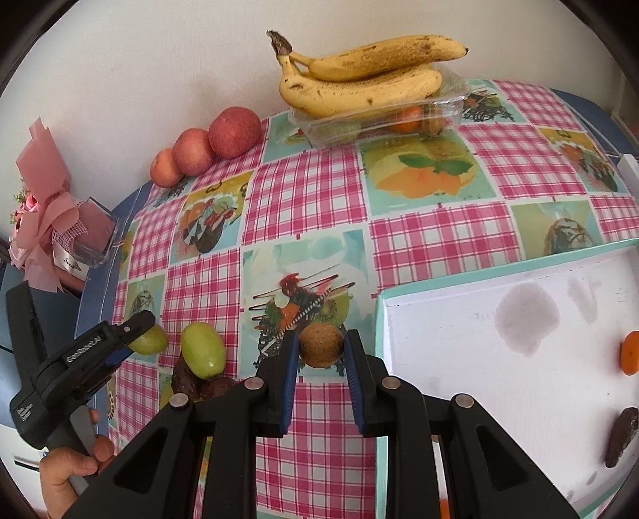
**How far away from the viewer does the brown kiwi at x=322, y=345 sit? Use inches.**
About 4.7 in

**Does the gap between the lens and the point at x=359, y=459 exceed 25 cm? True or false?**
False

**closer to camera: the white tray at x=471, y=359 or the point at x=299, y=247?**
The white tray at x=471, y=359

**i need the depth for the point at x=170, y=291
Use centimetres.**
About 25.2 cm

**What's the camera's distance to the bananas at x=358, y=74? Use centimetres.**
About 18.5 cm

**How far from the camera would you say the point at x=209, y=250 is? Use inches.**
About 9.6 in

